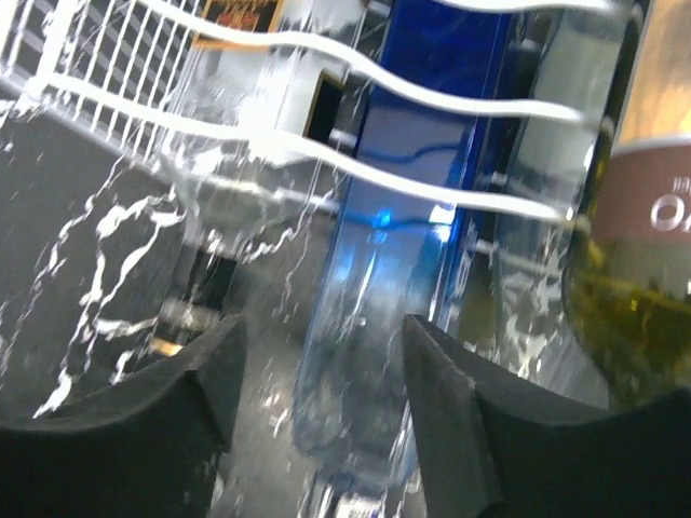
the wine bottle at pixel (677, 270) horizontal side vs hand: right
